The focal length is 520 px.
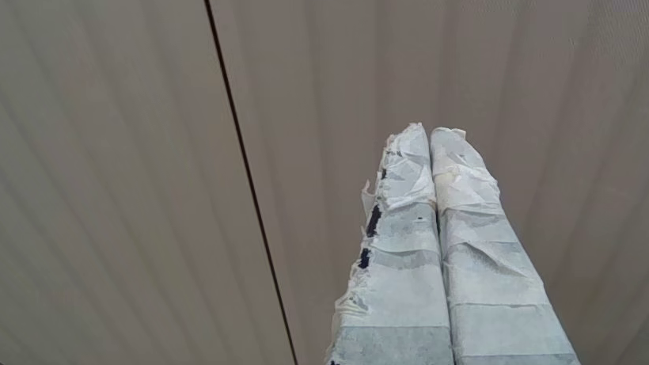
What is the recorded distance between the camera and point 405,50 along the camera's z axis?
33.8cm

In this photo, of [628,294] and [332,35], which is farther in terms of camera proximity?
[628,294]

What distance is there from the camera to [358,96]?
36.7 cm

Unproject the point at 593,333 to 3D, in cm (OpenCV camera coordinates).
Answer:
(31.5, 17.7, 56.3)

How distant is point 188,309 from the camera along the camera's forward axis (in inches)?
23.28

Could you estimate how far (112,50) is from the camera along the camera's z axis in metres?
0.366

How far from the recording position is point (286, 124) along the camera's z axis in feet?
1.291

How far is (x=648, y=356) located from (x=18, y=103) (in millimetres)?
737

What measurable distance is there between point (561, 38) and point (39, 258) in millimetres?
527

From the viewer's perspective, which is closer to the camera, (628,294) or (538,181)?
(538,181)

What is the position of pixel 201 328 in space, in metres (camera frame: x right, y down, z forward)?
(-0.139, 0.170, 0.617)

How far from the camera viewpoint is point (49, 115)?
1.360 ft

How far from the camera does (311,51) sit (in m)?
0.347

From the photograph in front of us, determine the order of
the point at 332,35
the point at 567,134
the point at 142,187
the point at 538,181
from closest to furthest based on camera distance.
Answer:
the point at 332,35 → the point at 567,134 → the point at 538,181 → the point at 142,187

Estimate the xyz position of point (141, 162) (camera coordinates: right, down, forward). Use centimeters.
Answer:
(-14.7, -1.6, 43.8)

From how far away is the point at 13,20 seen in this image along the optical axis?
1.181 feet

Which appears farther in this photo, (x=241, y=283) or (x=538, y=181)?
(x=241, y=283)

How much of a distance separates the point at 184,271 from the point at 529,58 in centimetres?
38.9

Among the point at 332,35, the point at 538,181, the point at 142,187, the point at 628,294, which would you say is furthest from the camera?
the point at 628,294

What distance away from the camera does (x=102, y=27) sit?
1.161ft

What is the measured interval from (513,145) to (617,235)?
0.520 feet

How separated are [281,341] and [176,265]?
0.169 metres

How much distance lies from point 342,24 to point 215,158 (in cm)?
16.0
